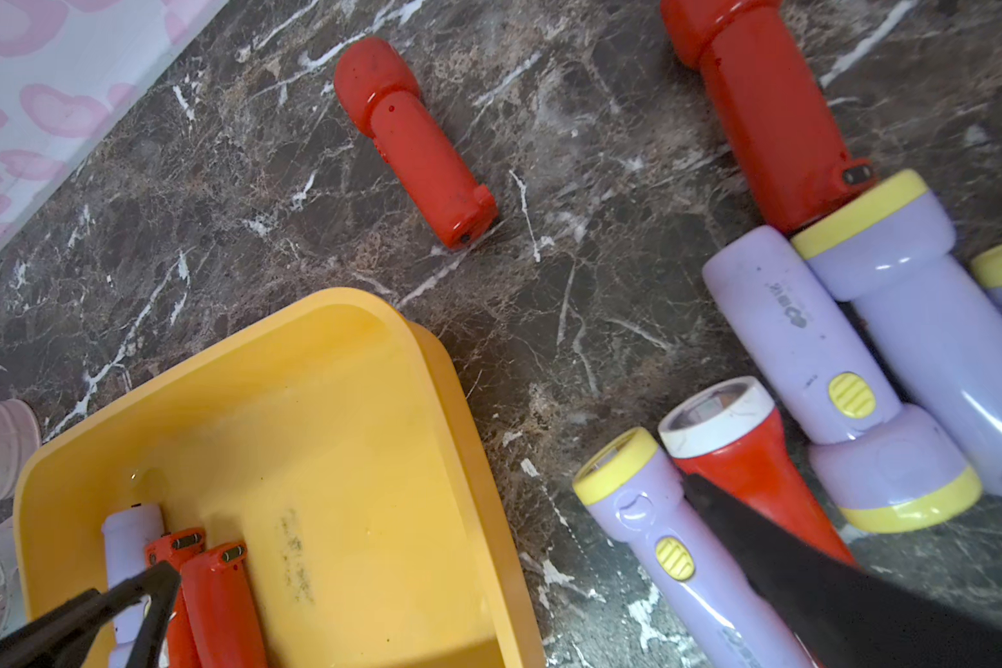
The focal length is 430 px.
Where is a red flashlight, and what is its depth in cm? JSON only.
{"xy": [374, 81], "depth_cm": 24.9}
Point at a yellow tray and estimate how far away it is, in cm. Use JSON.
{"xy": [301, 441], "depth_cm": 27.4}
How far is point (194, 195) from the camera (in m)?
0.31
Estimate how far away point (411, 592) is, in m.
0.25
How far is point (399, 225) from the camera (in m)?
0.27
